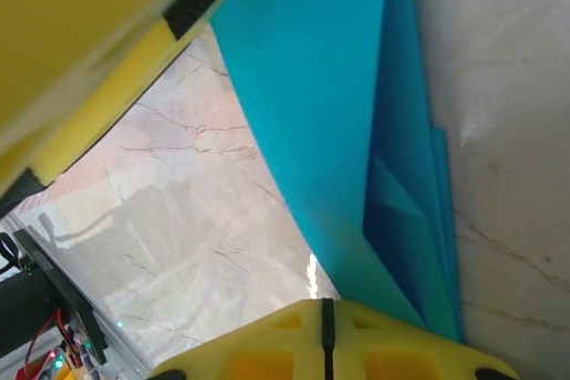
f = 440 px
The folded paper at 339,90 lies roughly 0.053 m from the fingertips.
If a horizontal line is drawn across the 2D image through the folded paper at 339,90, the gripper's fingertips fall below it.
